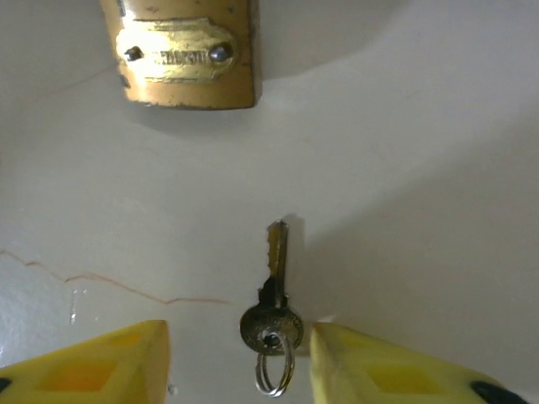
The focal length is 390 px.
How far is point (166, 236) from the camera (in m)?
0.099
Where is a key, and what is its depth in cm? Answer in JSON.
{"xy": [270, 319], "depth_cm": 9.3}
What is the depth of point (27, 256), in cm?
11.2
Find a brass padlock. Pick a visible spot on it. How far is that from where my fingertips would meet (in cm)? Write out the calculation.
Where the fingertips would meet: at (240, 340), depth: about 9.4 cm
Brass padlock: at (184, 26), depth: about 6.9 cm
Forward = object depth - fingertip depth = 6.9 - 9.4 = -2.5 cm
Right of the fingertips: about -1.1 cm
Down from the fingertips: about -6.5 cm
Distance = sqrt(forward^2 + right^2 + down^2) = sqrt((-2.5)^2 + (-1.1)^2 + (-6.5)^2) = 7.1 cm
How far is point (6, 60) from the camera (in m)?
0.101
